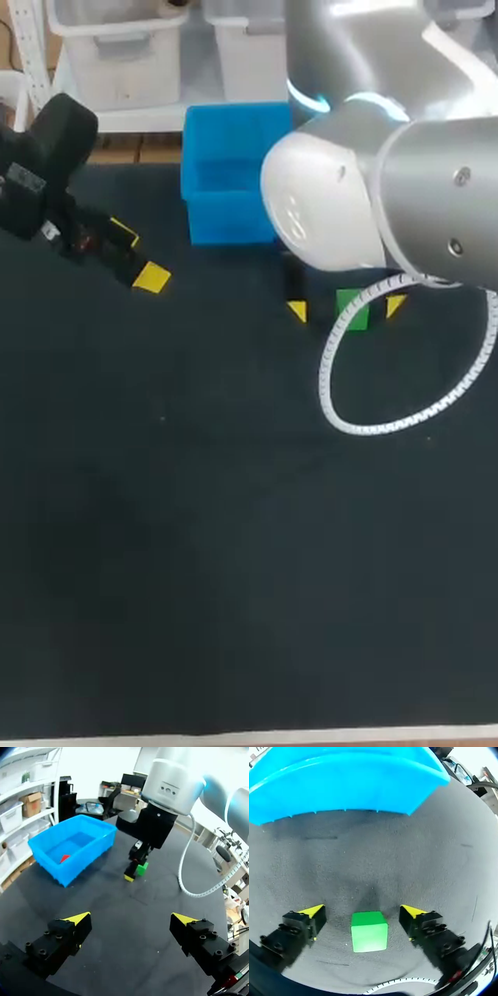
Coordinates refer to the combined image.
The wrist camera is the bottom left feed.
Quick one: depth of the blue plastic box at (89, 858)? No need to be exact. Tell me briefly. 274 mm from the camera.
From the viewpoint of this shot, is pixel (61, 916) under 400 mm away? Write 1 for yes and 0 for no. 1
What's the 3D distance pixel (102, 784) to the blue plastic box at (89, 858)? No need to be exact. Tell me briefly. 2677 mm
Estimate the camera's range to pixel (114, 846). No need to be exact. Answer in a sentence. It's roughly 373 mm from the lens.
What's the range from the camera to pixel (101, 958)? No need to be exact. Tell me briefly. 144 mm.
Tell me how far into the scene pixel (199, 897) sits, measured from the camera. No need to be exact. Tell me briefly. 299 mm, roughly.
Pixel (133, 948) nearer to the lens than pixel (102, 784)? Write 1 for yes and 0 for no. 1
